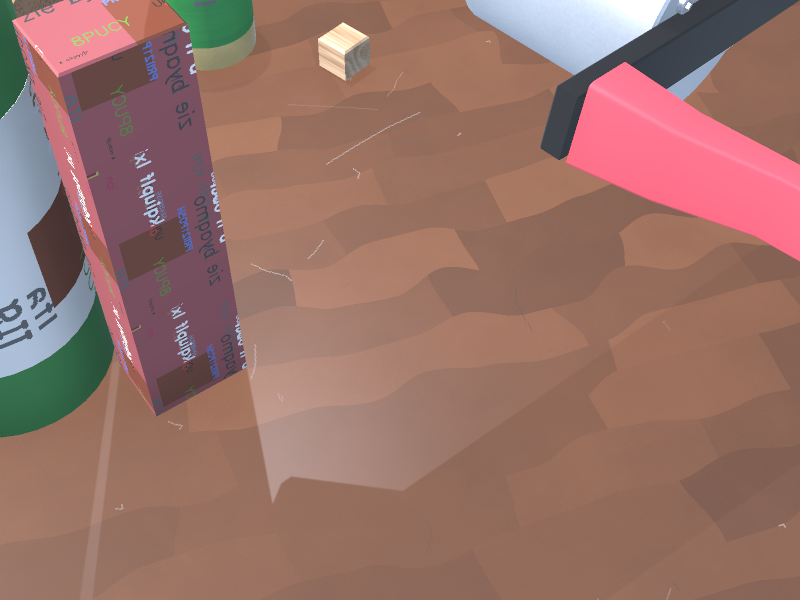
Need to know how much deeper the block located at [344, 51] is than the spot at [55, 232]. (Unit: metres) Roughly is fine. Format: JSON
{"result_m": 0.18}

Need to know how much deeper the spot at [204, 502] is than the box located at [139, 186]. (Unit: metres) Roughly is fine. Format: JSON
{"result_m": 0.07}

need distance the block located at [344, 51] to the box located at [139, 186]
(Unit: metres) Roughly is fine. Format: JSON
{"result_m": 0.24}

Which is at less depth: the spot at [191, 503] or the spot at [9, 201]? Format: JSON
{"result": "spot at [9, 201]"}

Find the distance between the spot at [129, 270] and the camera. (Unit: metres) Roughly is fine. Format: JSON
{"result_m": 0.42}

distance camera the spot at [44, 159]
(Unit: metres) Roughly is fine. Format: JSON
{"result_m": 0.41}

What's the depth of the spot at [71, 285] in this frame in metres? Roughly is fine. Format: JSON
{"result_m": 0.46}

